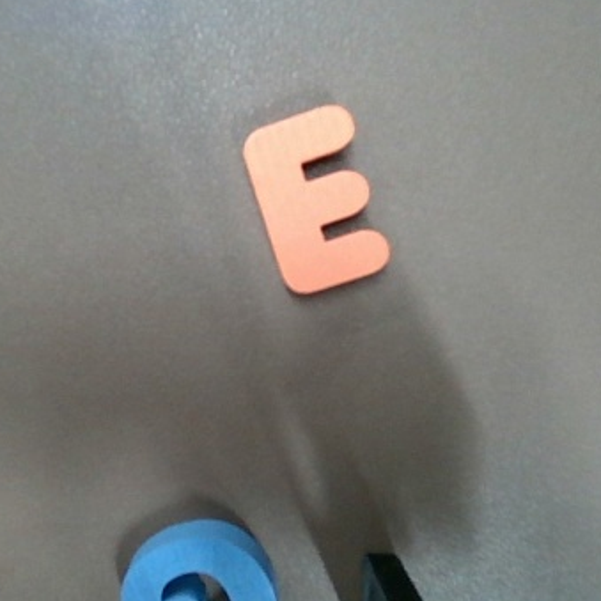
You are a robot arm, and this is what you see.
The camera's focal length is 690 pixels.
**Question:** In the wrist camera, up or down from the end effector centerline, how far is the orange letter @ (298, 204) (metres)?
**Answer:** up by 0.088 m

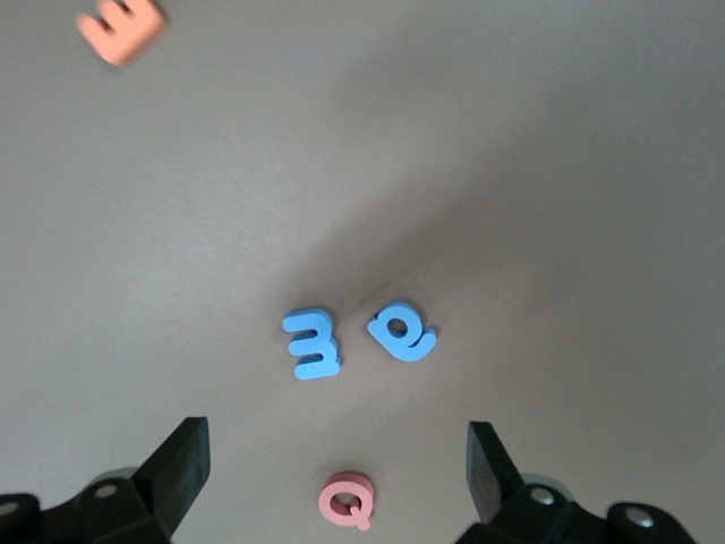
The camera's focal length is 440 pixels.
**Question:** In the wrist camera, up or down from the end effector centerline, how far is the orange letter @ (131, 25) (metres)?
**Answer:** up by 0.168 m

